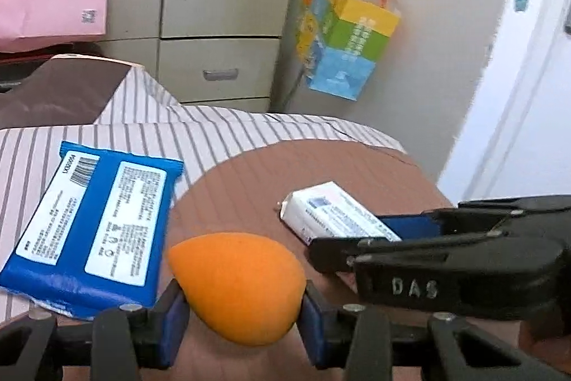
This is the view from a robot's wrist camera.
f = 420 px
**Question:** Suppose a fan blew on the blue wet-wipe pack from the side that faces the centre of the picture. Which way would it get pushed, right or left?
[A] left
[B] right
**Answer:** A

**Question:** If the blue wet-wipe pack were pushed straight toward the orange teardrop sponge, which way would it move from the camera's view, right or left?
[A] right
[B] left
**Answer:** A

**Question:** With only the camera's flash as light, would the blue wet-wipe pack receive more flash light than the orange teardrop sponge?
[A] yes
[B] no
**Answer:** B

